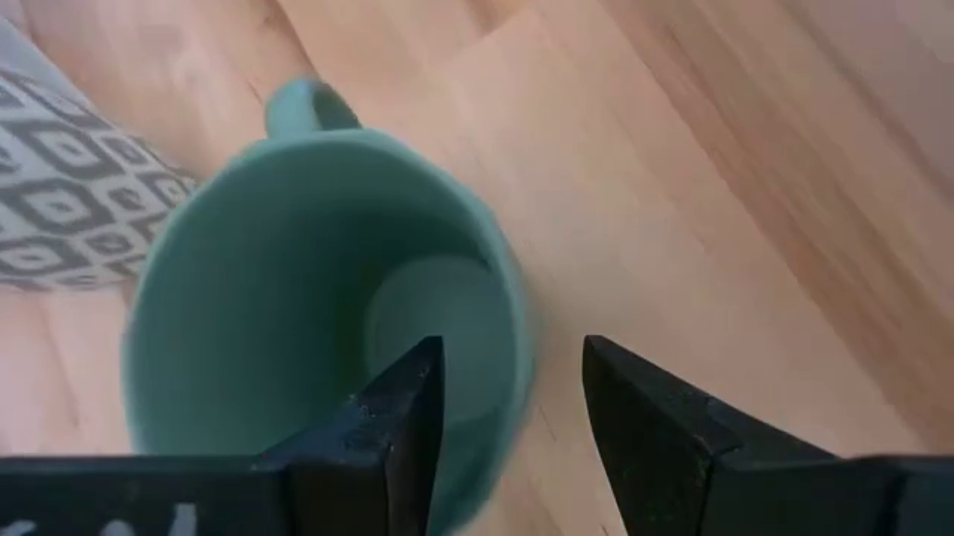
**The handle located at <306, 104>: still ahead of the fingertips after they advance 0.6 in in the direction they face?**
yes

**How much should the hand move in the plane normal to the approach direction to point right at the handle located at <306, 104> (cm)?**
5.2 cm to the left, then 5.2 cm up

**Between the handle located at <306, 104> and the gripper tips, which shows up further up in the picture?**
the handle located at <306, 104>

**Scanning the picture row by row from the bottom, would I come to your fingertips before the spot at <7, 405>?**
no

